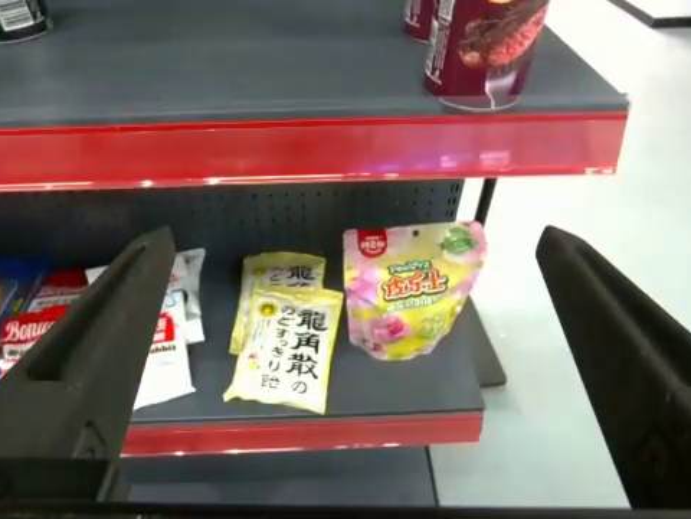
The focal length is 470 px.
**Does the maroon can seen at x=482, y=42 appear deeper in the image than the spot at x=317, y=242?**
no

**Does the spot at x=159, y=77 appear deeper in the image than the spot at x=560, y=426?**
no

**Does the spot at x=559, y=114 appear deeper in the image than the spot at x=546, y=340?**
no

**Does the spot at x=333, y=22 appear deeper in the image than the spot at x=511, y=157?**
yes

